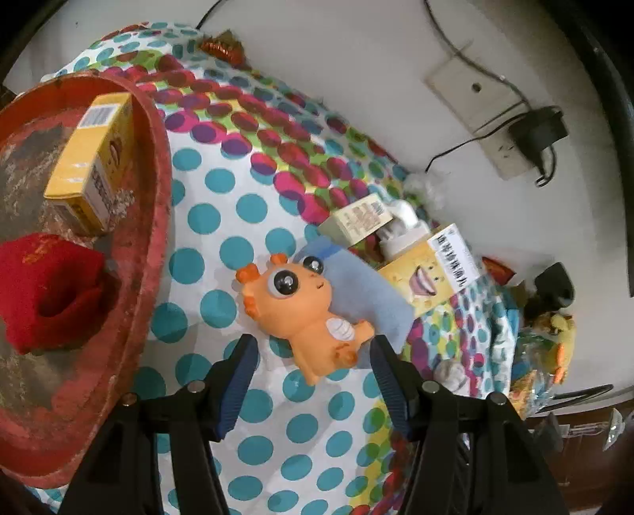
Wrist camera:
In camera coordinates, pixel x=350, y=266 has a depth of 6.4 in.
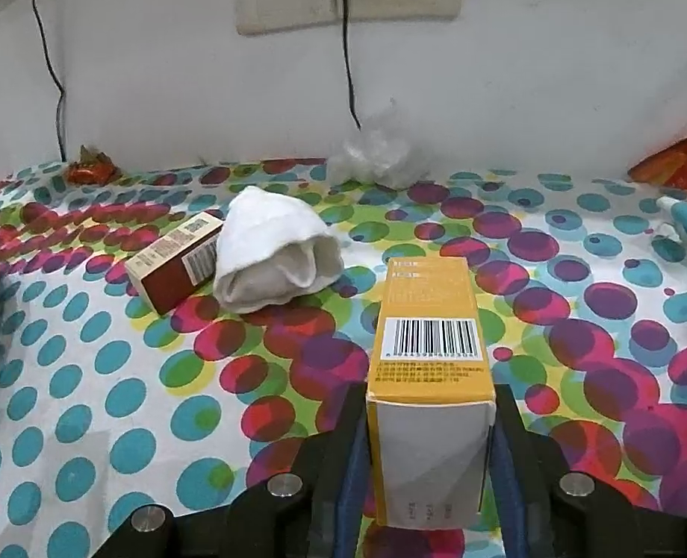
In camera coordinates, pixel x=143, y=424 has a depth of 7.5 in.
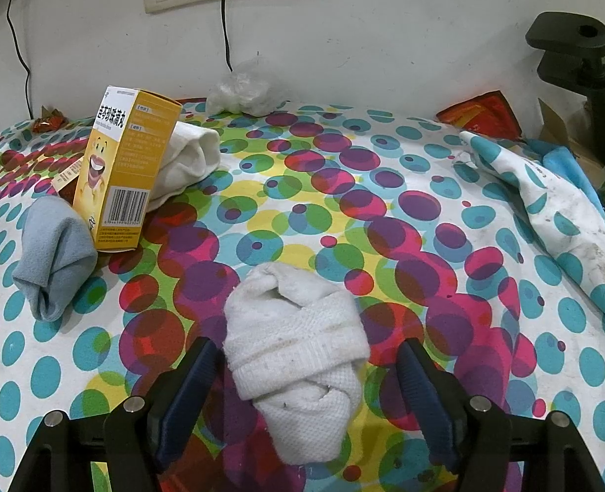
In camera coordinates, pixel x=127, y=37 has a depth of 9.4 in.
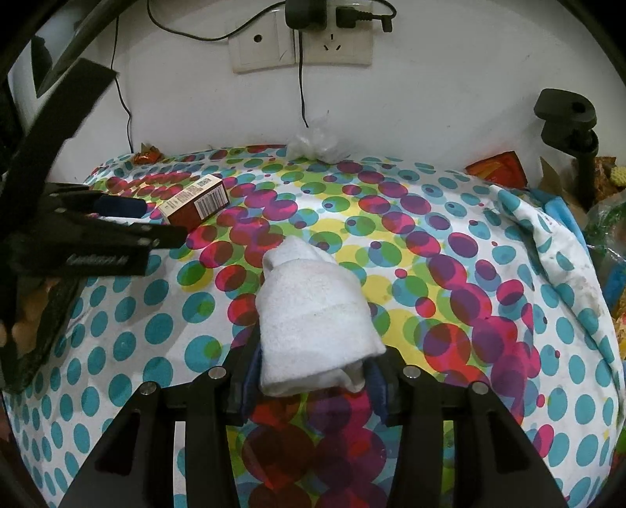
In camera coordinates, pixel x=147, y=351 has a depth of 4.9 in.
